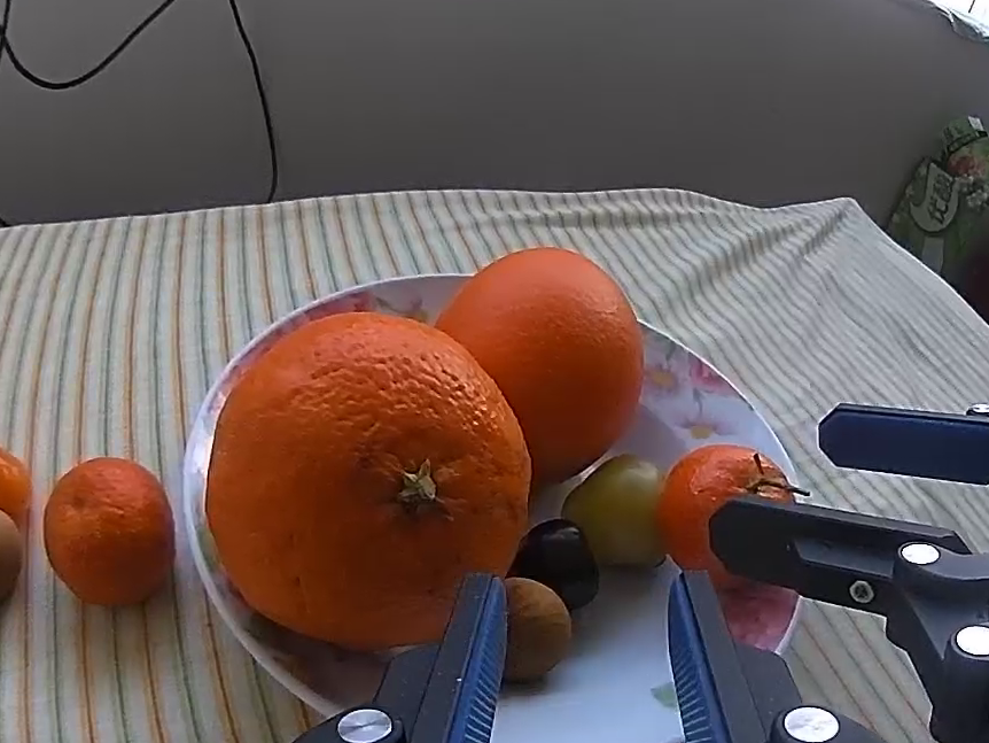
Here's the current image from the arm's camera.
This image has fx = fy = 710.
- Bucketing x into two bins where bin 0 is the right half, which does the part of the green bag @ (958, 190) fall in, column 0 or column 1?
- column 0
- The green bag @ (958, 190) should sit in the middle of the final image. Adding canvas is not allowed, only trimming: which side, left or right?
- left
